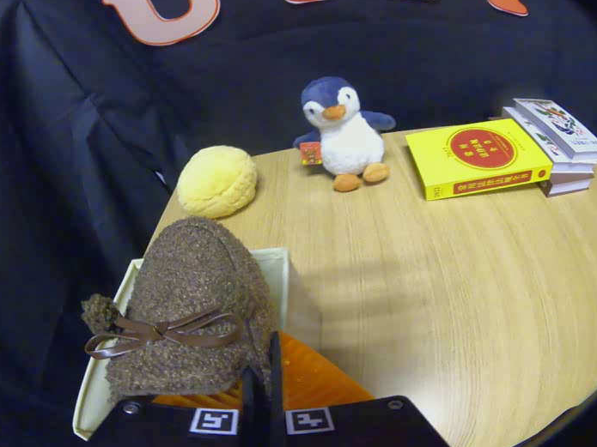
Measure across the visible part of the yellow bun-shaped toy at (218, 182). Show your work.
Real size ≈ 14.6 cm
Opposite edges: (179, 176), (256, 188)
Size in the image = sqrt((256 - 179)^2 + (188 - 176)^2) = 78 px
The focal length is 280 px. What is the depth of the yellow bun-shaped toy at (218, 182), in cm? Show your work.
Distance = focal length * real size / size in the image = 280 * 14.6 / 78 = 52.4 cm
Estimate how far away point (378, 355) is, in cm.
28.8
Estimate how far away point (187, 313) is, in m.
0.13
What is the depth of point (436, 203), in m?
0.41
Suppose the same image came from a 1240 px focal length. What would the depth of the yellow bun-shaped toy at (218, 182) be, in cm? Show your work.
Distance = focal length * real size / size in the image = 1240 * 14.6 / 78 = 232.1 cm
